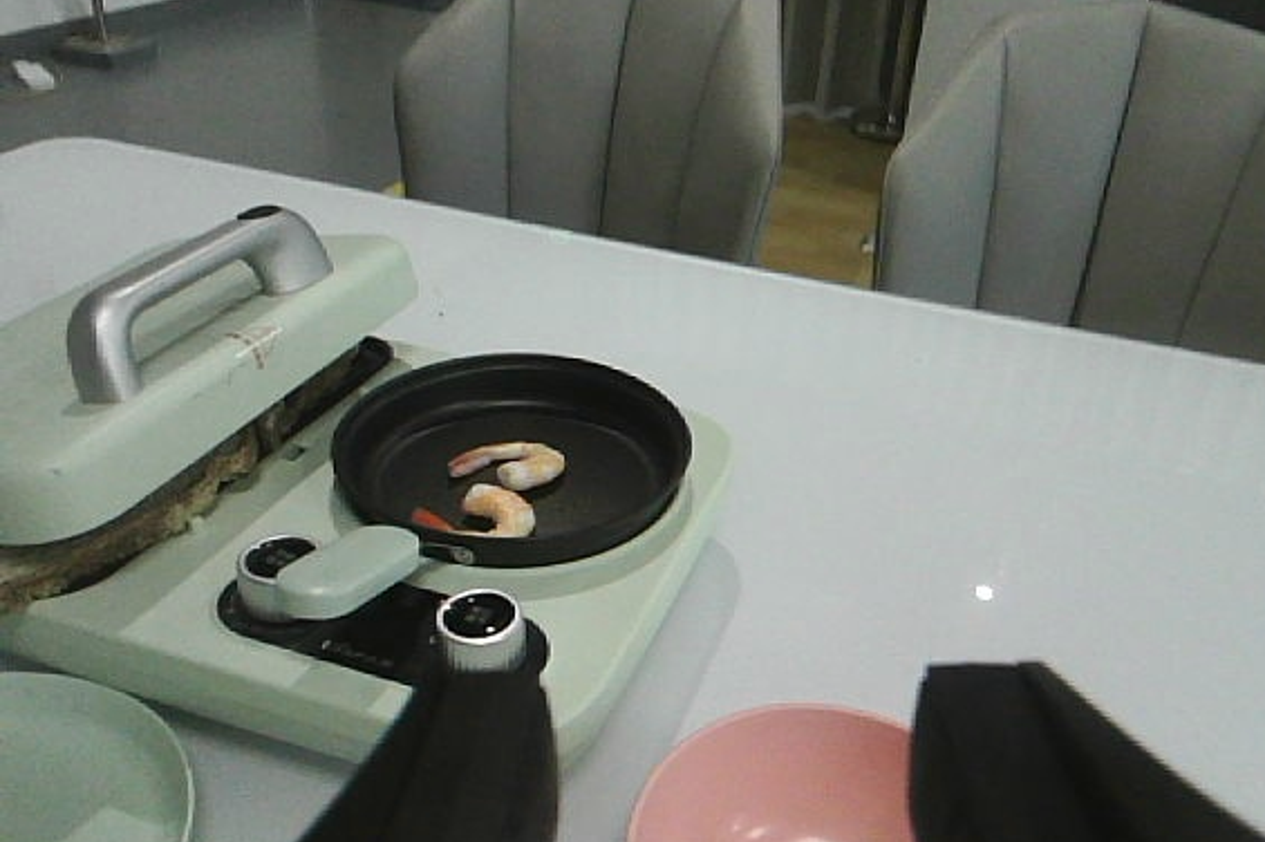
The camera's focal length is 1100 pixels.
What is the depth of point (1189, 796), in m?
0.080
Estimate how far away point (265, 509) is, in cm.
48.5
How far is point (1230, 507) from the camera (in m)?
0.662
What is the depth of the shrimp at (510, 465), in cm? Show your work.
Real span ≈ 5.5 cm
Opposite edges: (448, 465), (565, 465)
Apparent span = 565 - 448 = 117 px
Depth = focal length · real span / apparent span = 1100 · 5.5 / 117 = 51.7 cm
